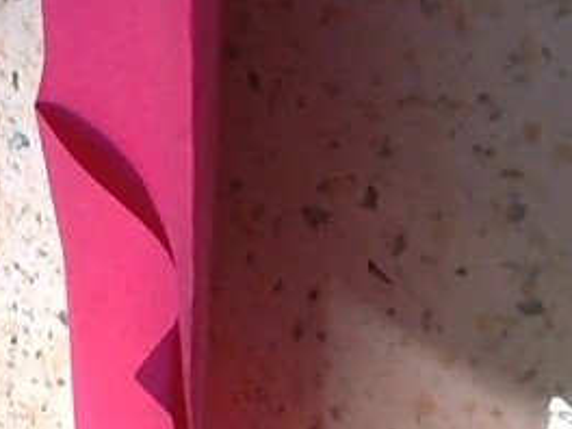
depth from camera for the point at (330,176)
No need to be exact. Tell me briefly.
I'd say 117 mm.
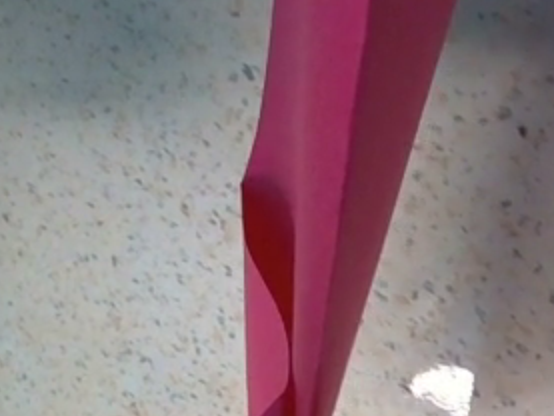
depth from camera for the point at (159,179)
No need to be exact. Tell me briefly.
I'd say 260 mm.
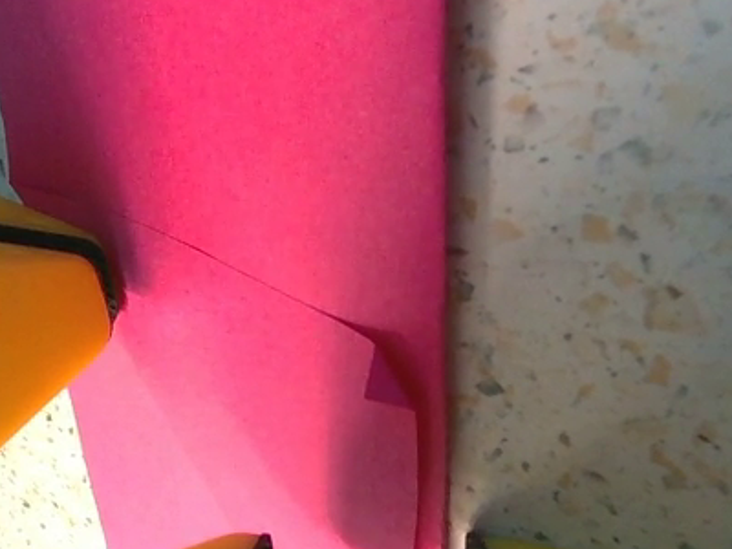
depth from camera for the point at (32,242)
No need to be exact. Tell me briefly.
I'd say 117 mm.
